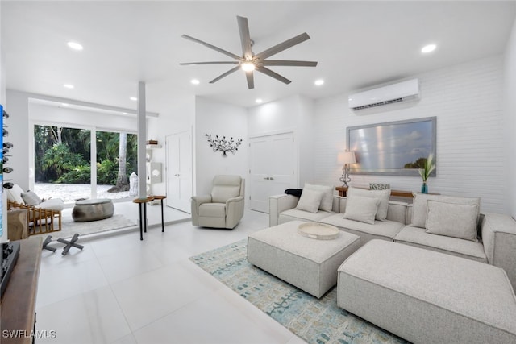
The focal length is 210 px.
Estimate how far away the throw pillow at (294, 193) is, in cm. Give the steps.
Opposite edges: (285, 190), (301, 194)
Real size ~ 31.5 cm
Size in the image = sqrt((301 - 285)**2 + (194 - 190)**2) = 16 px
Depth = focal length * real size / size in the image = 210 * 31.5 / 16 = 413.4 cm
